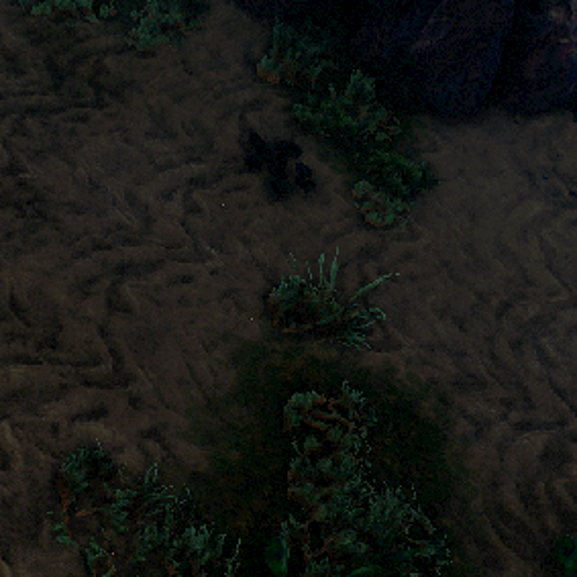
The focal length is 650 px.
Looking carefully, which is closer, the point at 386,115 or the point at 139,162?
the point at 139,162

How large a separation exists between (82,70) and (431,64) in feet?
10.9

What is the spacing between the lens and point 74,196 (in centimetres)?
436

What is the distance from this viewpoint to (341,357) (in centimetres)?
414

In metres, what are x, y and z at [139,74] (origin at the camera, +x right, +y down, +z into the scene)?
(-1.39, -1.92, 6.05)

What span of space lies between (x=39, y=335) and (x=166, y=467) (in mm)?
999

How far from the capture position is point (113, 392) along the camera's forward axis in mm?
3048

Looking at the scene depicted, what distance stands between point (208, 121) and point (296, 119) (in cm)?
87

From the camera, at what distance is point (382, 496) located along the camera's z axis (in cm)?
321

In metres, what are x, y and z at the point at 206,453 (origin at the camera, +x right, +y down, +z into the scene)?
(-0.40, 0.79, 3.00)

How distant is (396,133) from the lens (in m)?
6.58

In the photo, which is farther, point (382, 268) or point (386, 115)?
point (386, 115)

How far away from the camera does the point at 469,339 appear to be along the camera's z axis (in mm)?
4808

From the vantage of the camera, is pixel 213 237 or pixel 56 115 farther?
pixel 56 115

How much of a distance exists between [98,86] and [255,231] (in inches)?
83.2

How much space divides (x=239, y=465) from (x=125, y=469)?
0.59 meters

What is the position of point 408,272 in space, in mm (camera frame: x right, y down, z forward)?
(879, -93, 5172)

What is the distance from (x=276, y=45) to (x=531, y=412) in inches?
163

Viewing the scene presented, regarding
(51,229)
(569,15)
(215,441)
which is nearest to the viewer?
(215,441)

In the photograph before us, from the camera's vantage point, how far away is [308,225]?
17.1 ft

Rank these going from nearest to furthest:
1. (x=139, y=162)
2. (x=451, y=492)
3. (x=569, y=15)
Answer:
(x=451, y=492) → (x=139, y=162) → (x=569, y=15)

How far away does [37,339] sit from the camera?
316 cm

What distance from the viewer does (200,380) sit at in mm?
3428
